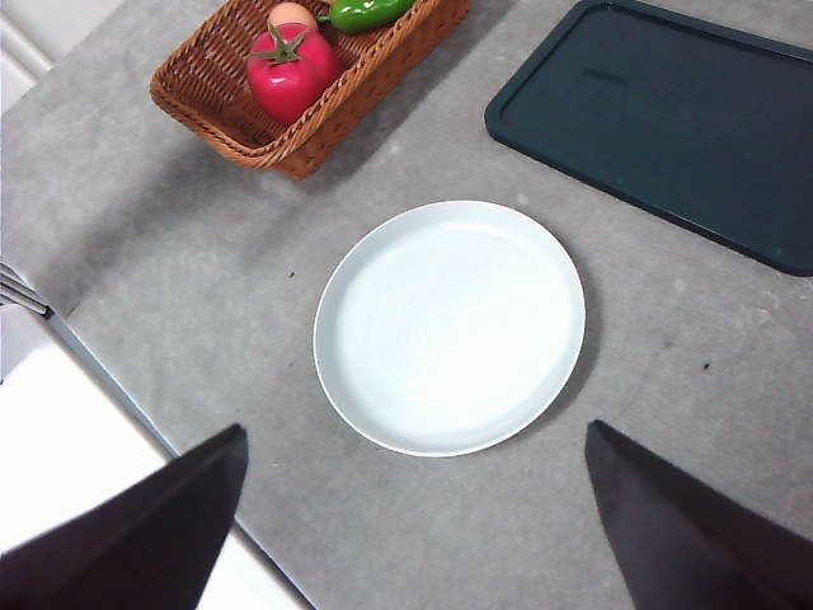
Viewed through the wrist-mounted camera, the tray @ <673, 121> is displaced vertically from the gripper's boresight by 4.4 cm up.
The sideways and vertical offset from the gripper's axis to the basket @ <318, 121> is 7.5 cm left and 4.3 cm up.
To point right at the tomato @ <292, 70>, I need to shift 10.1 cm left and 7.9 cm up.
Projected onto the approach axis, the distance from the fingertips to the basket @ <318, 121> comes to 35.6 cm.
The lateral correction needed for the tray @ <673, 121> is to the right.
